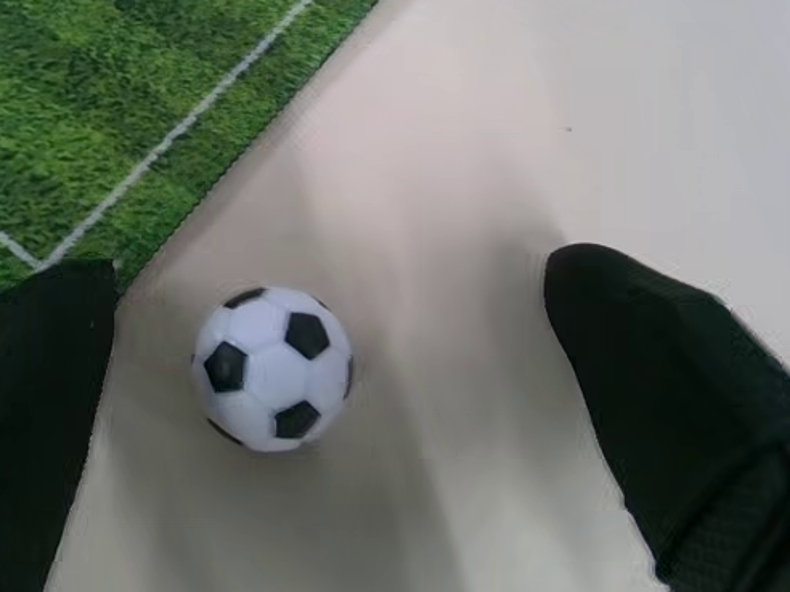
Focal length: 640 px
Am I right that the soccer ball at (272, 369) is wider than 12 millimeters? Yes.
